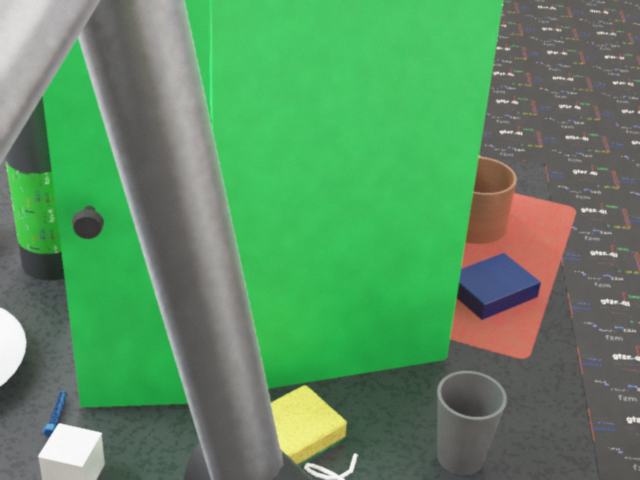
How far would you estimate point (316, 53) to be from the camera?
892 mm

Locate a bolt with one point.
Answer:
[55, 415]

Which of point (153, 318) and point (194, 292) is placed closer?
point (194, 292)

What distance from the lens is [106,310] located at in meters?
0.998

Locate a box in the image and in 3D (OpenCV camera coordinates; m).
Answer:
(496, 286), at (0.208, 0.055, 1.230)

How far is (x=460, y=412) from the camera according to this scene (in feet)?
3.406

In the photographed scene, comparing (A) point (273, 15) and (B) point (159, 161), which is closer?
(B) point (159, 161)

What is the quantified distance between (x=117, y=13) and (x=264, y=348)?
1.959 ft

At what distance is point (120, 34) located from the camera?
0.530 metres

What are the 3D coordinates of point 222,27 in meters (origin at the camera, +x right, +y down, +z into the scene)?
(-0.080, -0.174, 0.854)

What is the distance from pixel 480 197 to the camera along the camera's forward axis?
1301mm

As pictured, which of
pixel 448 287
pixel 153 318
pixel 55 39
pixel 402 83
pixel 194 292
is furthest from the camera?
pixel 448 287

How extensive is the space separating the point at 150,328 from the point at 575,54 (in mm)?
3171

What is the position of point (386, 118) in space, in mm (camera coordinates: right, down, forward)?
(61, -111, 951)

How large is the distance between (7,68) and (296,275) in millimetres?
595

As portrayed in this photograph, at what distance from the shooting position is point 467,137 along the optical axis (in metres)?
0.989

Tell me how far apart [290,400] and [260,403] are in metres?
0.304

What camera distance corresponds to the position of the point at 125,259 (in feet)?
3.167

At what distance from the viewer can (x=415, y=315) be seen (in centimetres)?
110.6
